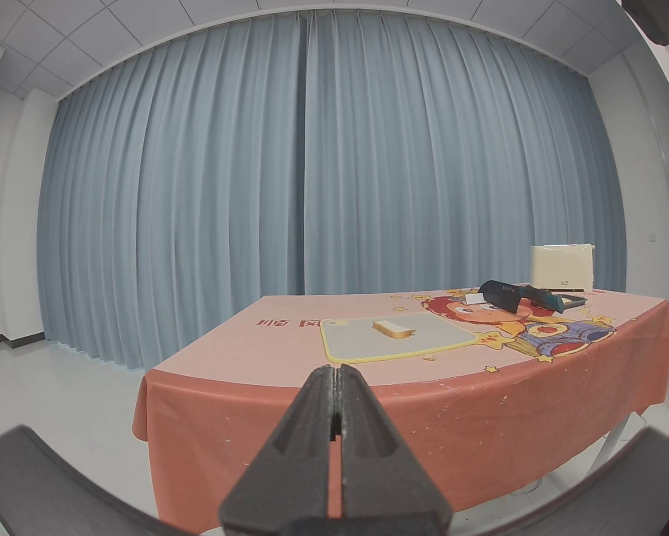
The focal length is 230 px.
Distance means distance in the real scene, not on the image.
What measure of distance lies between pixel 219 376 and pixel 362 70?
1795 millimetres

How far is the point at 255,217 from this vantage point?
1258mm

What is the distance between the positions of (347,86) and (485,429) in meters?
1.709

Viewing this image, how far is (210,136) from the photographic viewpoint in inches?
48.50

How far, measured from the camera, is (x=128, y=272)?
4.278 feet

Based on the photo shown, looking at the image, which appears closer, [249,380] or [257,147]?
[249,380]

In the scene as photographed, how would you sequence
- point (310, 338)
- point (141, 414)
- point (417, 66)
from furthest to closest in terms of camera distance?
point (417, 66) > point (310, 338) > point (141, 414)

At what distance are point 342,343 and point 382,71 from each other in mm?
1738

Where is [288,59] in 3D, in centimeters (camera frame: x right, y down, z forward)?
(-30.8, -143.8, 119.0)

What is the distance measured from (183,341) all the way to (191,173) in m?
1.128

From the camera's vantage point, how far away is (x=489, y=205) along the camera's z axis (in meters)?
1.295

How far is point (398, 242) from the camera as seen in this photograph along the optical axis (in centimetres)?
129.1

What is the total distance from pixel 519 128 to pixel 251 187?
77.62 inches

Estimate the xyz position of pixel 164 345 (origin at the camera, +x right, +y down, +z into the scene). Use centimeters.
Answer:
(-120.5, 56.8, 135.4)

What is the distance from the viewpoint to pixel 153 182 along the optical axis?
49.15 inches

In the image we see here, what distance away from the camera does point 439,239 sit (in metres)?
1.287

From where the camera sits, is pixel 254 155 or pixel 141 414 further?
pixel 254 155

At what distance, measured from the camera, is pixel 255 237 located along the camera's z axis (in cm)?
126.6

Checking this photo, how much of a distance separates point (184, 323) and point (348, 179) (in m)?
1.404

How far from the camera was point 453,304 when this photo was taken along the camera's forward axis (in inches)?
23.10

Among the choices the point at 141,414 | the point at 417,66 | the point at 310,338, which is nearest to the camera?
the point at 141,414

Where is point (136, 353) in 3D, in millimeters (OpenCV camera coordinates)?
(-1572, 711, 1405)

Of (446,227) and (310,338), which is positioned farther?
(446,227)
